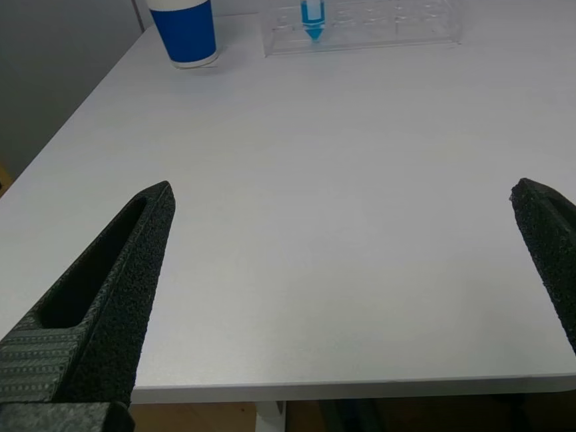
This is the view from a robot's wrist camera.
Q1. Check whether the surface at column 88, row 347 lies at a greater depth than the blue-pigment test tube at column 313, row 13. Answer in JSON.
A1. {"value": false}

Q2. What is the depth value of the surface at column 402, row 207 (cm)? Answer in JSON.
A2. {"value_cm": 30.3}

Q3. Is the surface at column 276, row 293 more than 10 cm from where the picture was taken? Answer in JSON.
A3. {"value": true}

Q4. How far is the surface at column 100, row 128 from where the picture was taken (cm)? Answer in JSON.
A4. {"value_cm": 44.1}

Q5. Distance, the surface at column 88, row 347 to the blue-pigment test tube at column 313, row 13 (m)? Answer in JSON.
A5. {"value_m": 0.515}

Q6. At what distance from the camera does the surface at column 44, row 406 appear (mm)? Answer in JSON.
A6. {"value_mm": 63}

